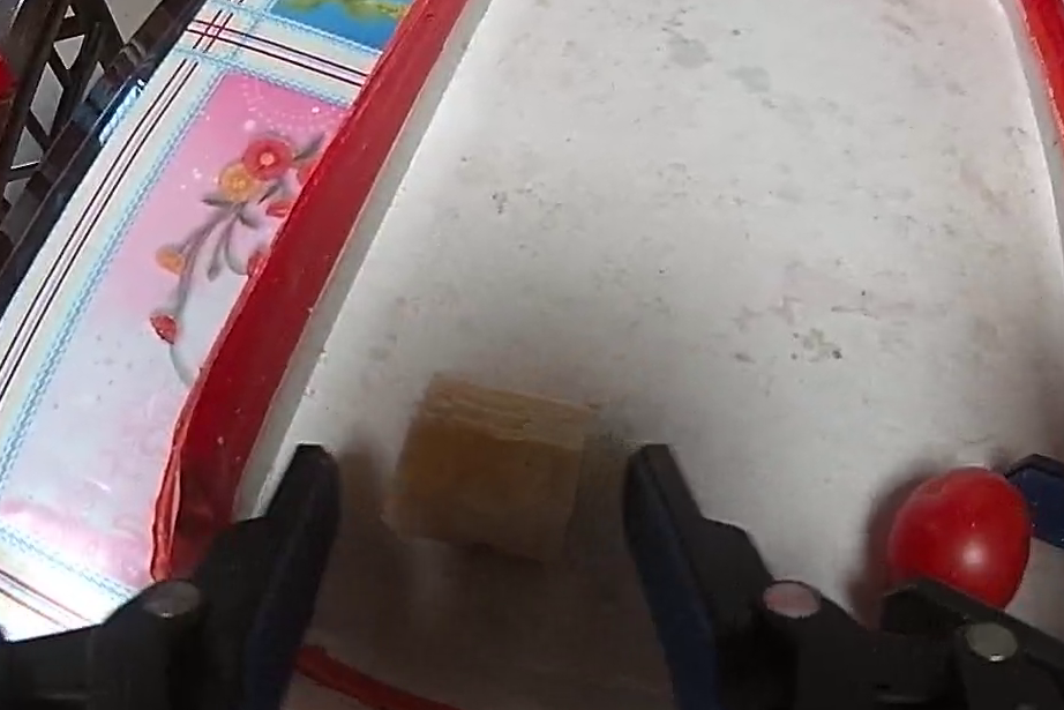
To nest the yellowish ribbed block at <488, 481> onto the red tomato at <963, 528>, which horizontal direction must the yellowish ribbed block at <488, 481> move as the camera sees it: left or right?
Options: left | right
right
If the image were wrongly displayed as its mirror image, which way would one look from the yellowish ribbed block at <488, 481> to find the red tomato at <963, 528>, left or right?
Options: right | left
left
